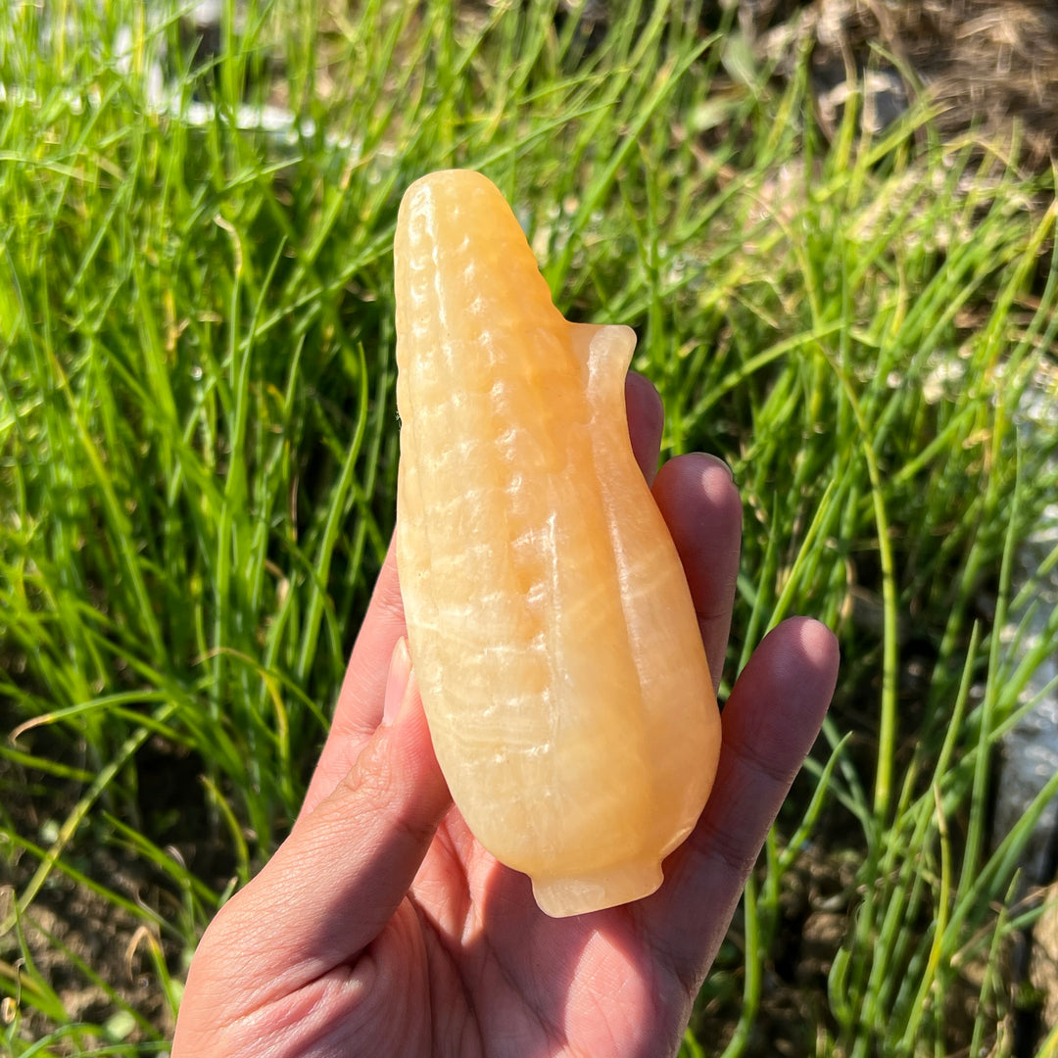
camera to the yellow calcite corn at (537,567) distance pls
24.1 centimetres
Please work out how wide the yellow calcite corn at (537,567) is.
4.4 centimetres
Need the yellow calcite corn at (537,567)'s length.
12.0 centimetres
